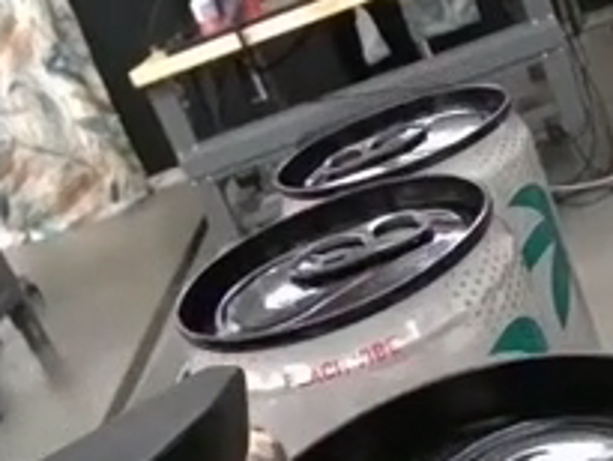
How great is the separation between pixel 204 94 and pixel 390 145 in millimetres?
3111

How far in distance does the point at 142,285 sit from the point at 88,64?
1.32 meters

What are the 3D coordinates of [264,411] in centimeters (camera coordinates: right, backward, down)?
(-0.6, -13.9, 2.6)

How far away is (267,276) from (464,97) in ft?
0.27

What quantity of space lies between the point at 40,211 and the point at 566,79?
262.5cm

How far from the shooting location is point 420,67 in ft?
10.00

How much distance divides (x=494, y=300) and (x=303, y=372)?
0.099 ft

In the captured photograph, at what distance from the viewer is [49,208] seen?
4660 millimetres

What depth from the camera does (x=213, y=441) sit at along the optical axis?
9.5 cm

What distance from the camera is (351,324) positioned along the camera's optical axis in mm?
135

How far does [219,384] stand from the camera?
0.10m

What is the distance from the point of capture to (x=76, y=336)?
11.420 feet

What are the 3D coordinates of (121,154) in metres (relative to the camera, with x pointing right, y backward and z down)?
(-0.847, -4.687, -0.356)

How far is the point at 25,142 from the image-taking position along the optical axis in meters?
4.55

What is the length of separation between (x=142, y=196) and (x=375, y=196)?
4691 millimetres

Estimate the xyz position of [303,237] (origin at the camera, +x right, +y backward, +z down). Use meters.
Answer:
(0.000, -0.171, 0.001)

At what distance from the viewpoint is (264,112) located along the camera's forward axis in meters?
3.30

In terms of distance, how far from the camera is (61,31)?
14.704 feet
